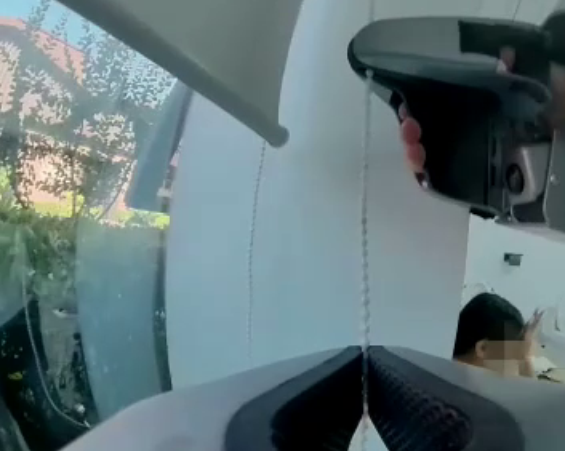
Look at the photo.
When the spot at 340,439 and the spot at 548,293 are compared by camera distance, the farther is the spot at 548,293.
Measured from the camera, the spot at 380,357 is 8.1 cm away.
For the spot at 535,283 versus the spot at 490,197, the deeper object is the spot at 535,283.
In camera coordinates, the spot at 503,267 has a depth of 170.3 cm.
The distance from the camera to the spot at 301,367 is 8.1 cm.
